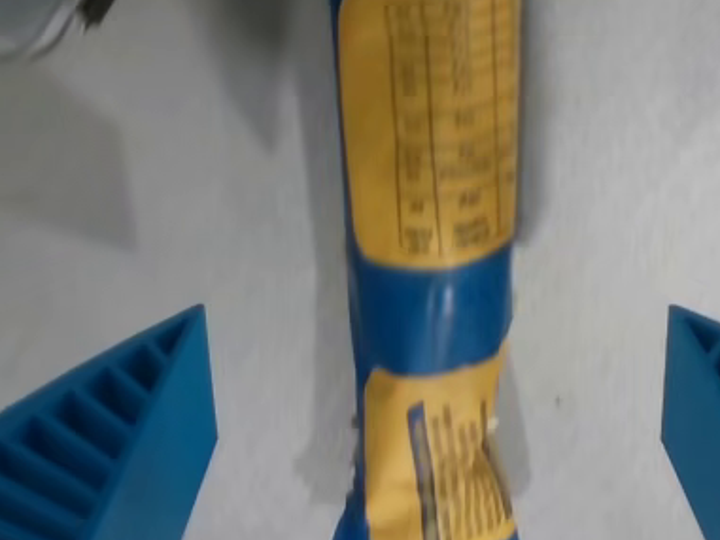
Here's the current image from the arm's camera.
> Need depth of the spot at (182, 488) from the camera. No need to be exact.
It's 141 millimetres away.
> Let me know the depth of the spot at (337, 44). No need to be exact.
About 202 millimetres from the camera.
> How far is the spot at (191, 95) from me, looking through this camera? No need to be exact.
Maybe 231 millimetres.
> Is the spot at (611, 82) nearer the camera than the spot at (422, 104), or is it the reverse?
The spot at (422, 104) is closest.
> How far does the camera sit from the spot at (513, 484)? No need to be exact.
About 259 millimetres from the camera.
> Less than 200 millimetres from the camera: is that where the spot at (38, 410) is?
Yes.
